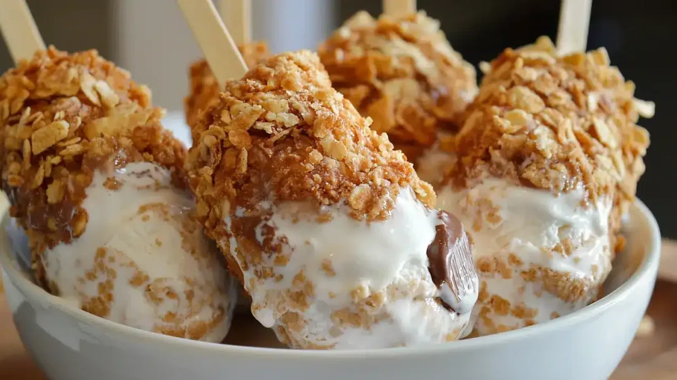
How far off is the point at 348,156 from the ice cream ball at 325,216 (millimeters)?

17

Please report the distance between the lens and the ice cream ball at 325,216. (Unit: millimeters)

247

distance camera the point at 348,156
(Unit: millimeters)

254

